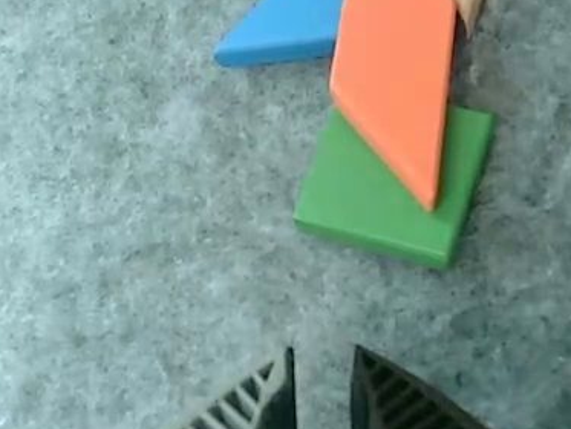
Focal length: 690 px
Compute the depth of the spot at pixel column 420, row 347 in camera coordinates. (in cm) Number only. 13.5
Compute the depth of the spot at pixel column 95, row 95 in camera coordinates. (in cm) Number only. 15.9
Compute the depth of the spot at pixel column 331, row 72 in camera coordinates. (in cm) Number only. 14.5
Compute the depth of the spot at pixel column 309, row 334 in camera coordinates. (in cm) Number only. 14.0
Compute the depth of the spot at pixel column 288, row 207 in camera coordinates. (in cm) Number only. 14.6
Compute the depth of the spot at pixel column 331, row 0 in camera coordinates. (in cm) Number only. 15.2
